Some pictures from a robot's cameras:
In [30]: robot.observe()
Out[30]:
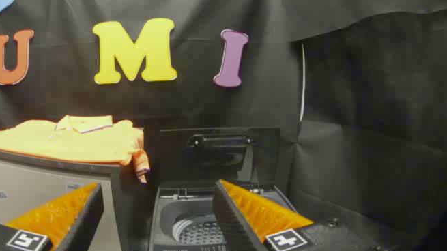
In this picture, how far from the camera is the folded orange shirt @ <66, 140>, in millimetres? 403
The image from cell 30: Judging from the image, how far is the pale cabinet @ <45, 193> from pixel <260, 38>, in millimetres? 1083
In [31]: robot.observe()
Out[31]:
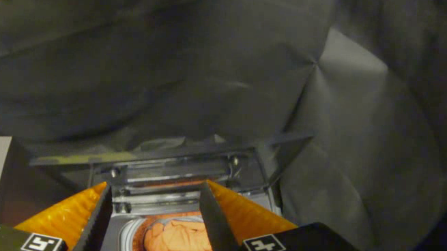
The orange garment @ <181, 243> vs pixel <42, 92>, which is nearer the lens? pixel <42, 92>
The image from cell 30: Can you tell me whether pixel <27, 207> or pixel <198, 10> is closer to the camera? pixel <27, 207>
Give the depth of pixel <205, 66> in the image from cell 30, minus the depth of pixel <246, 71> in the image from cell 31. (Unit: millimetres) 259
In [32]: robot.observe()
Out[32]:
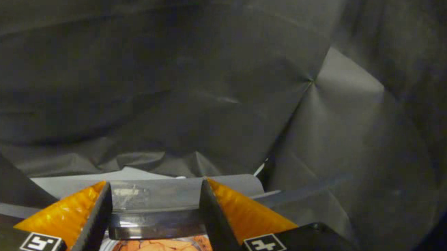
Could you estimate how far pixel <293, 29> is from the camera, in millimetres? 536
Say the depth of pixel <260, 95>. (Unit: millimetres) 699
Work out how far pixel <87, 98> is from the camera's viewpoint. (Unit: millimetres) 574
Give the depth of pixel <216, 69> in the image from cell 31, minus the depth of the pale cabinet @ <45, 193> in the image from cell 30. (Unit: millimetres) 379
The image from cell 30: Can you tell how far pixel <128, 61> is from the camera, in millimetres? 834
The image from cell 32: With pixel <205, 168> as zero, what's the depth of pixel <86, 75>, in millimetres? -541
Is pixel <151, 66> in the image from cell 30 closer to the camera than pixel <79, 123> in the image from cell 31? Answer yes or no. No.
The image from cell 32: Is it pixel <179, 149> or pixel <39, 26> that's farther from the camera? pixel <179, 149>
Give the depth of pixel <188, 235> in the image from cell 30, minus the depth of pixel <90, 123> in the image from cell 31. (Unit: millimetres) -131
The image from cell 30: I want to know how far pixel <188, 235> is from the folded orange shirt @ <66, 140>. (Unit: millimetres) 504
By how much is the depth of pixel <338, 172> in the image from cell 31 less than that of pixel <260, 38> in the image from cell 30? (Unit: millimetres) 341
